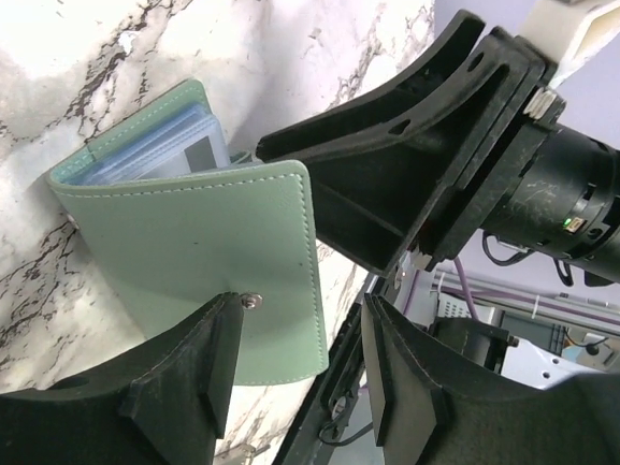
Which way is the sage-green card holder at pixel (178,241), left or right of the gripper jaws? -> left
